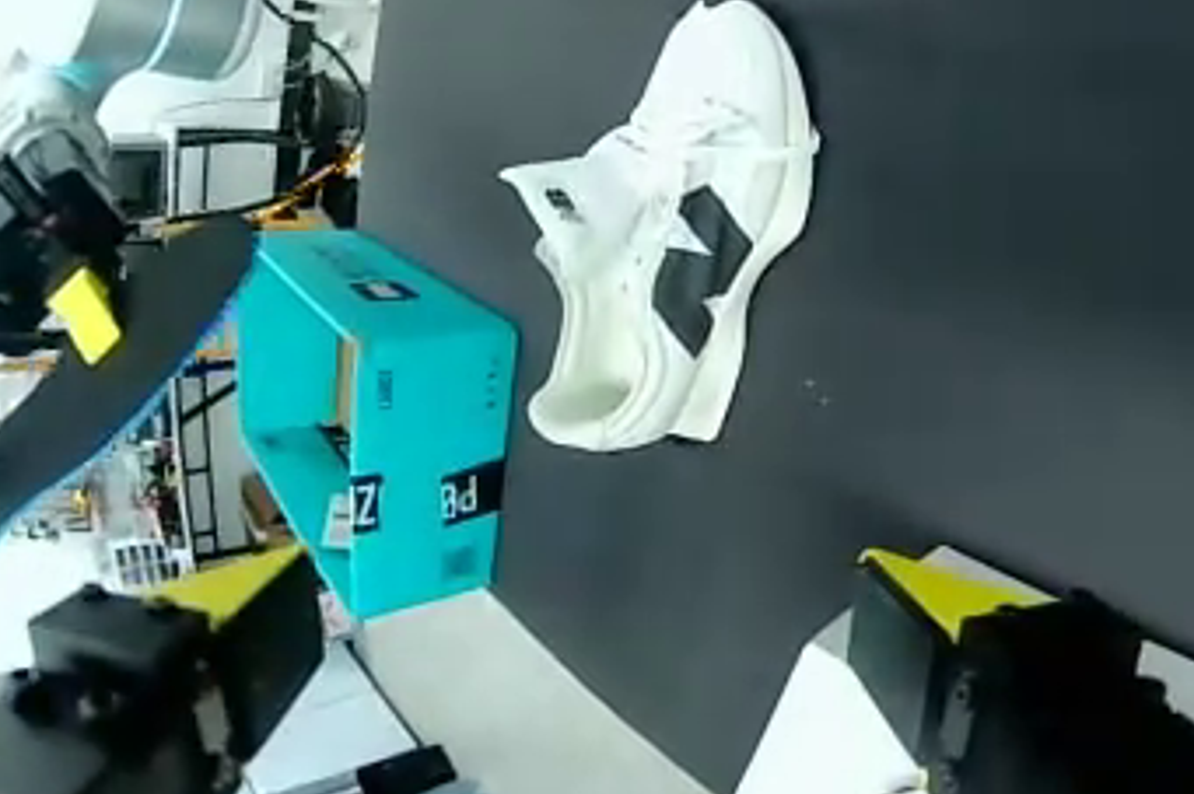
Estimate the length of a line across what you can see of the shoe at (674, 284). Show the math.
True size ≈ 23.1 cm
Endpoints: (651, 80), (692, 438)
Size in pixels = √((692 − 651)² + (438 − 80)²) = 360 px
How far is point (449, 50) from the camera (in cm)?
72.8
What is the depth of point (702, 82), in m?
0.400
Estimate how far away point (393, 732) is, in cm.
281.7
